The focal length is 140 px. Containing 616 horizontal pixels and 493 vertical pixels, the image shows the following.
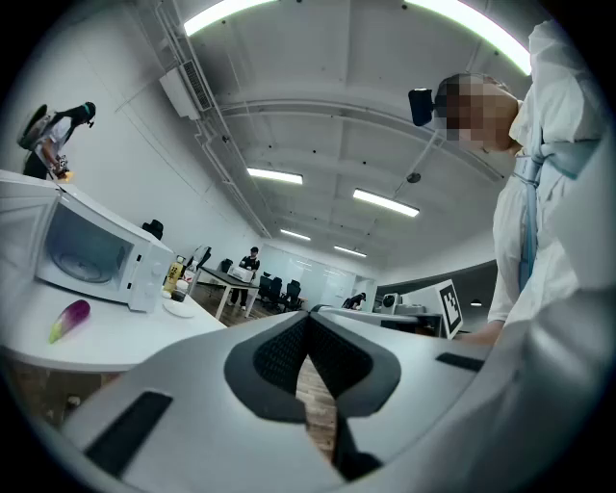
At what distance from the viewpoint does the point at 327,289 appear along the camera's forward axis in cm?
553.7

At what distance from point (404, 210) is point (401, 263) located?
3.369 meters

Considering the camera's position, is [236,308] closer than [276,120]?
No

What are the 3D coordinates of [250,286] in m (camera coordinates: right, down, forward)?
(-1.081, 0.794, 2.576)

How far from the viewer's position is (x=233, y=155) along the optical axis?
110.55 inches

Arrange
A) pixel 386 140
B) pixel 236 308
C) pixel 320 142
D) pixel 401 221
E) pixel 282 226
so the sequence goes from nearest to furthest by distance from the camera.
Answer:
pixel 386 140 → pixel 320 142 → pixel 236 308 → pixel 401 221 → pixel 282 226

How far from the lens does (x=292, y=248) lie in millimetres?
5917

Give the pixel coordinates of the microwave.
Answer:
(90, 255)

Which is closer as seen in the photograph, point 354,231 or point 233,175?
point 233,175

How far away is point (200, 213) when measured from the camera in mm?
3016

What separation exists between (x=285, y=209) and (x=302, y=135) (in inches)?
124.32

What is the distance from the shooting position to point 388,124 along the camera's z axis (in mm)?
1577

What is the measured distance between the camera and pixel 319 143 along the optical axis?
2461mm

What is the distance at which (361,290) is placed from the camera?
5.758 meters

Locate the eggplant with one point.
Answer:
(68, 319)

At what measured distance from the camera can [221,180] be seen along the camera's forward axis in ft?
10.837

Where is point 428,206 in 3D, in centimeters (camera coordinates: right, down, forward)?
(277.8, -87.4, 272.8)

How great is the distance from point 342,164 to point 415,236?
3.293 m

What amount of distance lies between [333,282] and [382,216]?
3.182 metres
